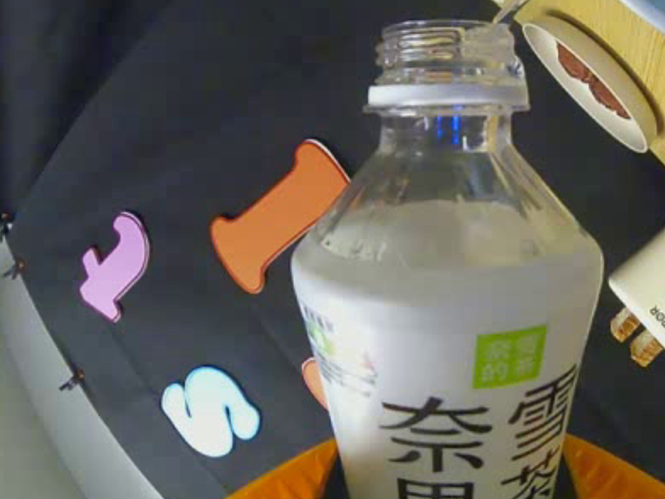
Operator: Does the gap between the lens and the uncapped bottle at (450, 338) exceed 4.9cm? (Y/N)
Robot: Y
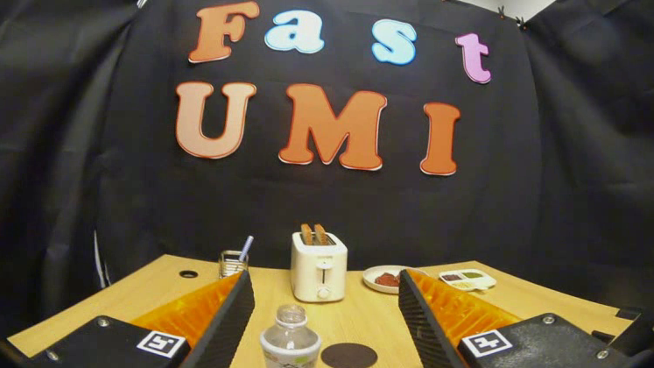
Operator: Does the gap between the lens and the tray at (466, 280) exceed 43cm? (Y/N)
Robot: Y
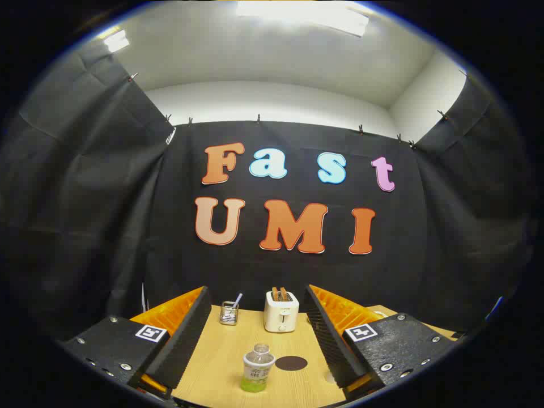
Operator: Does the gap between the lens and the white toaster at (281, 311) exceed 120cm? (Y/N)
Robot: N
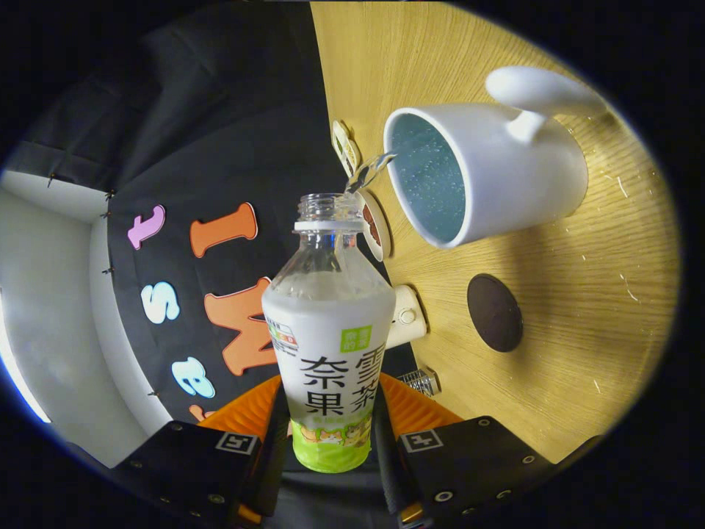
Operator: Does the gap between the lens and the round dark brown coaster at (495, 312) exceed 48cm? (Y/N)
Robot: N
